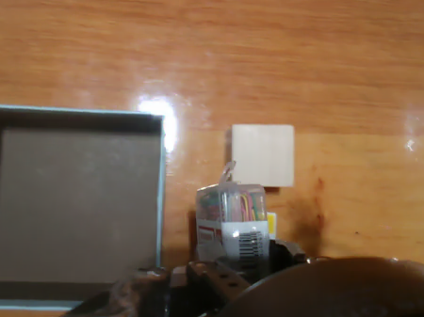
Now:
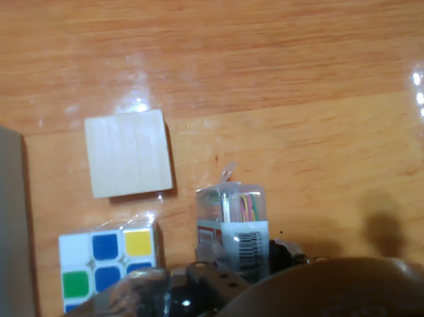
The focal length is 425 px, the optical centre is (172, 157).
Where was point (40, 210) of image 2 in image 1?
[173, 187]
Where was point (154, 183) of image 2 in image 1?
[280, 181]
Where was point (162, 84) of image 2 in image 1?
[280, 103]
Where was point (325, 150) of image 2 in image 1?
[400, 175]
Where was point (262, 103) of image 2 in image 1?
[357, 129]
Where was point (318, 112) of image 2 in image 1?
[400, 144]
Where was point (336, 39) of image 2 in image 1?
[422, 88]
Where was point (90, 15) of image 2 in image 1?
[231, 40]
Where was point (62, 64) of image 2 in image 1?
[204, 75]
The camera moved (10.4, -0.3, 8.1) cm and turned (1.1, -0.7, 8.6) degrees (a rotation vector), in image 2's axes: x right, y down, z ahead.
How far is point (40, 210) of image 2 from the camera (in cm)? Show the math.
Same point in image 1: (173, 187)
Lens distortion: small
Without the rotation = (173, 187) rotated by (-1.1, 0.7, -8.6) degrees = (183, 194)
Shift in x = 183 - 40 = 143 px
Pixels from centre = 183 - 172 = 11 px
Depth = (focal length × move right - pixels from centre × move ahead) / shift = (425 × 10.4 - 11 × 8.1) / 143 = (4420 - 89.1) / 143 = 4330.9 / 143 = 30.3 cm
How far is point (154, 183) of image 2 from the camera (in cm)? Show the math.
Same point in image 1: (280, 181)
Lens distortion: small
Without the rotation = (280, 181) rotated by (-1.1, 0.7, -8.6) degrees = (289, 172)
Shift in x = 289 - 154 = 135 px
Pixels from centre = 289 - 172 = 117 px
Depth = (focal length × move right - pixels from centre × move ahead) / shift = (425 × 10.4 - 117 × 8.1) / 135 = (4420 - 947.7) / 135 = 3472.3 / 135 = 25.7 cm
